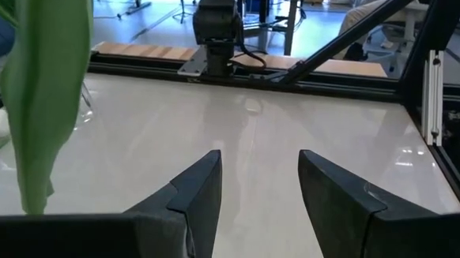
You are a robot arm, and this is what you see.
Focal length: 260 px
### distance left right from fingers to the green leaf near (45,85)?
Left: 2.3 in

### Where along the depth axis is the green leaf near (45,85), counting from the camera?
2.5 in

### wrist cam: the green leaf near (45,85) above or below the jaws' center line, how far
Up: 1.6 in

